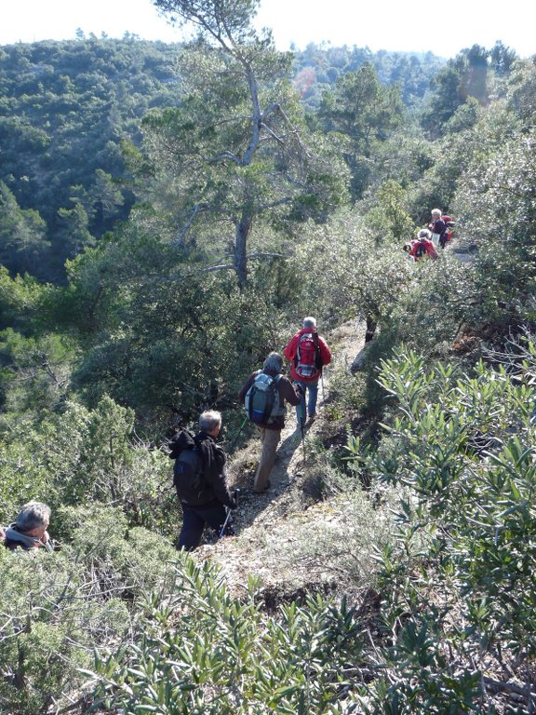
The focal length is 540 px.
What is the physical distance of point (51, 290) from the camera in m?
17.5

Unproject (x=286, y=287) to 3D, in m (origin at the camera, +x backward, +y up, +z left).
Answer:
(-10.81, 1.42, -0.37)

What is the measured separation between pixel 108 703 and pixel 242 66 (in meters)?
12.3

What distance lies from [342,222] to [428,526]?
8.04 m

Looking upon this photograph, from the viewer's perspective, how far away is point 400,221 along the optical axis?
1234 cm

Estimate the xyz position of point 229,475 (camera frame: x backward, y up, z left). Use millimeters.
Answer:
(-6434, -1411, 463)

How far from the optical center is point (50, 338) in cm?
1809

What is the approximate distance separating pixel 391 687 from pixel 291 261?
8787 millimetres

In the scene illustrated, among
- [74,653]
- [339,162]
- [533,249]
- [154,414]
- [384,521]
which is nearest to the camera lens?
[74,653]

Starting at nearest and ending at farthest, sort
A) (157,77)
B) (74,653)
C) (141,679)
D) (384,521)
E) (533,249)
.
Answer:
1. (141,679)
2. (74,653)
3. (384,521)
4. (533,249)
5. (157,77)

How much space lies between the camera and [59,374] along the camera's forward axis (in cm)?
1812

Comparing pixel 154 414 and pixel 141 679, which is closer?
pixel 141 679

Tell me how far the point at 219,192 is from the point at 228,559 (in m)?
7.49

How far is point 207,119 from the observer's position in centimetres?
1124

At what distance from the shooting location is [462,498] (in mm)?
2051

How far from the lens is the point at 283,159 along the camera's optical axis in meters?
12.2

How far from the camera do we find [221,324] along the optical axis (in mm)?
9617

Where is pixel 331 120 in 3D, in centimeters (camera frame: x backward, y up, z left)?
(-3089, 1363, -367)

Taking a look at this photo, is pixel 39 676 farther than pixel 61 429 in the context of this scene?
No

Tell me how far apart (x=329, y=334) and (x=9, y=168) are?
49.3 m

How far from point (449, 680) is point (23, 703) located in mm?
1962

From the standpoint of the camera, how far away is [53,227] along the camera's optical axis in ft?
143

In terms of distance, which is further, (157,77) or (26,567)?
(157,77)
